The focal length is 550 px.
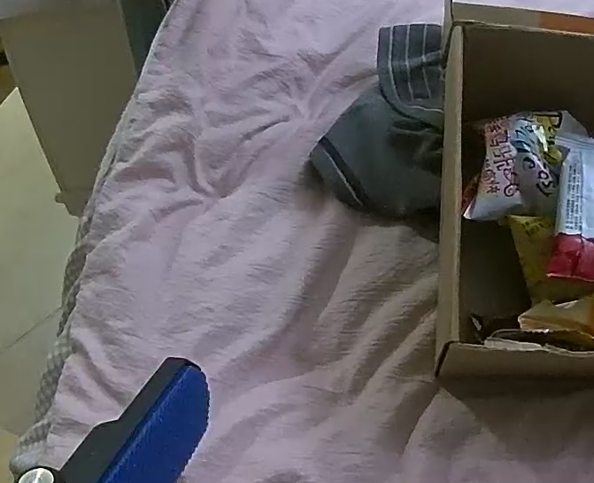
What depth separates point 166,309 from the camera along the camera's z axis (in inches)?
13.69

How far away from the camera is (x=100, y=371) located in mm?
328

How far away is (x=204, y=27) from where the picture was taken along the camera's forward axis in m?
0.46

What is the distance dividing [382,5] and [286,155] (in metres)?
0.26

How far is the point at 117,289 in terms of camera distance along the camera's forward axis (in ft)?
1.17

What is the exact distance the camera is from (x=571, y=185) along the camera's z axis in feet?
0.84

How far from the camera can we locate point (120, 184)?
0.41m

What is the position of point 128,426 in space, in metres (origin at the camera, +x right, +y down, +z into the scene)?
(-0.031, 0.032, 0.091)

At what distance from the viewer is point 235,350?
0.32 metres

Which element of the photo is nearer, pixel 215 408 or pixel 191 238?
pixel 215 408

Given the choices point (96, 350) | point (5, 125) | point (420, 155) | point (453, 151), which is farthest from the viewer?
point (5, 125)

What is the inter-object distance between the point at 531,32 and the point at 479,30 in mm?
30

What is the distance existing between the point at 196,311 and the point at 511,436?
0.658ft

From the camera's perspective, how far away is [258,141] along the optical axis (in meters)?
0.45

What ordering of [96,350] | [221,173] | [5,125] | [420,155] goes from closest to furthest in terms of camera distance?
1. [96,350]
2. [420,155]
3. [221,173]
4. [5,125]

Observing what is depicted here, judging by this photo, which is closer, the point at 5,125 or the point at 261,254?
the point at 261,254

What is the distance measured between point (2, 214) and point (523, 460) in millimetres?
1321

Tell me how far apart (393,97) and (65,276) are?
32.7cm

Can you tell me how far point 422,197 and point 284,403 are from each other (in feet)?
0.55

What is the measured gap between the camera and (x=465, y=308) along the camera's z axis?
12.20 inches

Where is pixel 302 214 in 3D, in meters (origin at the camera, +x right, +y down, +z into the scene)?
(0.004, -0.019, 0.390)

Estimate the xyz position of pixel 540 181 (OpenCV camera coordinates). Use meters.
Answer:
(0.133, -0.033, 0.278)
